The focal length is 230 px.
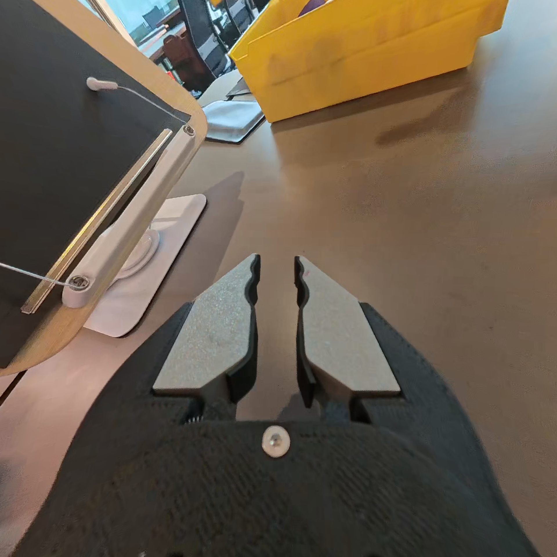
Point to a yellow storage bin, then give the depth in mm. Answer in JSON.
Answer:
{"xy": [346, 60], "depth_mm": 279}

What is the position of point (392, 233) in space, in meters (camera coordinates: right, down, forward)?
(0.095, -0.037, 0.193)

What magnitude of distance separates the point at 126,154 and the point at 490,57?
39.6 centimetres

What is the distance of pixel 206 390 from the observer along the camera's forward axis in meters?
0.064

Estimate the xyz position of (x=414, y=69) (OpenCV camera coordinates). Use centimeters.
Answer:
(15.9, -24.3, 27.1)

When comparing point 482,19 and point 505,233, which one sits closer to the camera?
point 505,233

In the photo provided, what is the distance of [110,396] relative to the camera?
0.062m

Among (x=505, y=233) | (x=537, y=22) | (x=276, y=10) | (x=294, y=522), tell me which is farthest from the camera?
(x=276, y=10)

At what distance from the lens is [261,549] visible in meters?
0.037

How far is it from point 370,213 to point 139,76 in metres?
0.290

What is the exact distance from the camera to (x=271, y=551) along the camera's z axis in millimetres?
37

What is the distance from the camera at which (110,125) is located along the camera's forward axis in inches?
8.85

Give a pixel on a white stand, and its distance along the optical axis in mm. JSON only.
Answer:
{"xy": [144, 256], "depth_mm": 320}

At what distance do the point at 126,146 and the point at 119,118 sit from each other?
3.2 cm

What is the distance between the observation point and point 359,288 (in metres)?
0.181

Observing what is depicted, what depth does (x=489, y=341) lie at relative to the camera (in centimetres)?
13.2

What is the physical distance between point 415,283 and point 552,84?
0.748ft

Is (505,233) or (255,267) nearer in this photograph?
(255,267)

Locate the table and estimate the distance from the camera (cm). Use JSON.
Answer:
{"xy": [422, 241], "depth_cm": 17.9}

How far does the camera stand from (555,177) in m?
0.163
